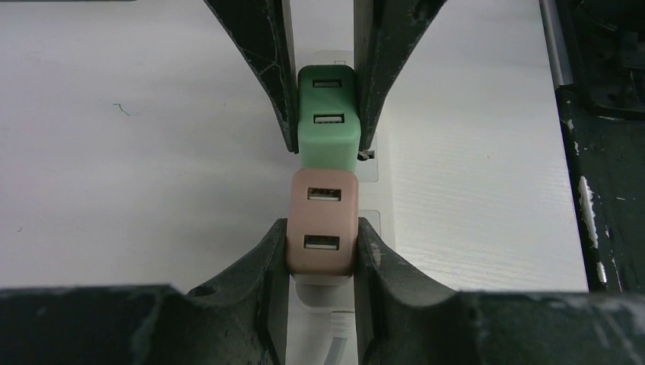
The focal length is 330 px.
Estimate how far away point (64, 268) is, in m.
0.183
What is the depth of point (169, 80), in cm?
24.1
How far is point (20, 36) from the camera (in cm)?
25.8
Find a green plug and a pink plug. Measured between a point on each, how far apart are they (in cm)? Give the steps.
Green plug: pixel (327, 129), depth ≈ 12.6 cm
Pink plug: pixel (321, 217), depth ≈ 11.7 cm
Difference in the image plane ≈ 3.3 cm
Depth difference = 12.6 - 11.7 = 0.9 cm
Straight-line distance = sqrt(difference in the image plane^2 + depth difference^2) = sqrt(3.3^2 + 0.9^2) = 3.4 cm
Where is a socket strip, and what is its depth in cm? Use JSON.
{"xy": [377, 196], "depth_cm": 20.4}
